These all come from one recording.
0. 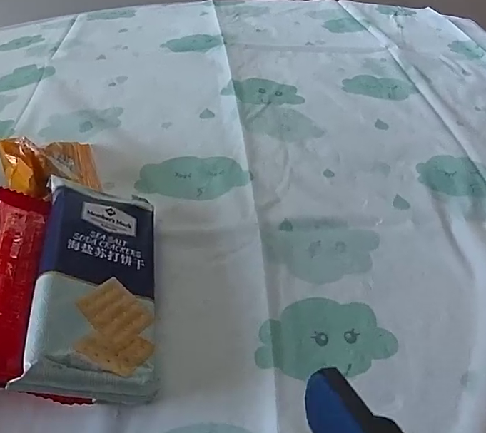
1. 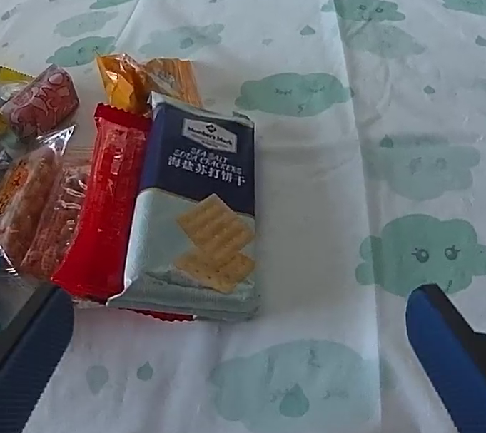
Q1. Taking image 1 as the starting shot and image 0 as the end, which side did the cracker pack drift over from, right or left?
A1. right

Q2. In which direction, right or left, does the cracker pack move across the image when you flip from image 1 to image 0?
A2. left

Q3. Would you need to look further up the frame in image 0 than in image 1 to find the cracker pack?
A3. no

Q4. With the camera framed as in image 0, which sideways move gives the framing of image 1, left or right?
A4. left

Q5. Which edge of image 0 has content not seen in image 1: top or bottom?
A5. top

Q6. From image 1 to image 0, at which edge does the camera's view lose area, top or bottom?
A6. bottom

